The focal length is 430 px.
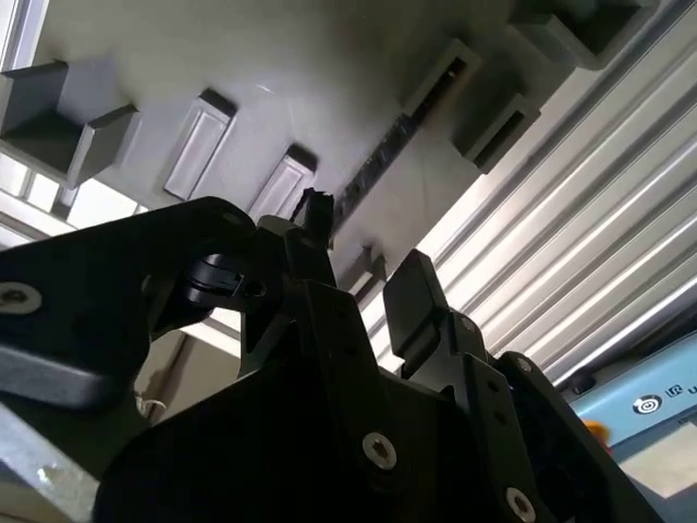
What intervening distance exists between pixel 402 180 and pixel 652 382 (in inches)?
8.11

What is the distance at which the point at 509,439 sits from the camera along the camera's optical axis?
0.077m

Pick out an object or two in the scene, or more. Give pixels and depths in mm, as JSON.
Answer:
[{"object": "ram", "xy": [376, 163], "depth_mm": 216}]

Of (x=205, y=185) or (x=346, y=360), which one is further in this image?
(x=205, y=185)

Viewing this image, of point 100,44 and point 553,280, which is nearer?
point 100,44

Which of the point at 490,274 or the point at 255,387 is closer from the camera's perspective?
the point at 255,387

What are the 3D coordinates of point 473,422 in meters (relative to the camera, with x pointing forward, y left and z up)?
(0.079, -0.023, -0.030)

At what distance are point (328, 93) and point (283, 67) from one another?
2.3cm

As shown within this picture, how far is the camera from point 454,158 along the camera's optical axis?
0.721 feet

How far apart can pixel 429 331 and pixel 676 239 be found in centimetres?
21.8

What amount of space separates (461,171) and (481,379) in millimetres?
154

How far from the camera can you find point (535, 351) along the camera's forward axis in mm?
297

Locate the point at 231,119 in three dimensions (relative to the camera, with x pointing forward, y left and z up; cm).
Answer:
(20.5, 5.5, 6.7)

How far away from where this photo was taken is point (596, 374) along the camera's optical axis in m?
0.301

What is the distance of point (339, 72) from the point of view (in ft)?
0.649

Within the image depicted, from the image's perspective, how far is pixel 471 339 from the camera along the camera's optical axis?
0.372 feet

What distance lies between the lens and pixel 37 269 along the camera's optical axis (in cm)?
6.8

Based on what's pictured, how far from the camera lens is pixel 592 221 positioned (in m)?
0.245
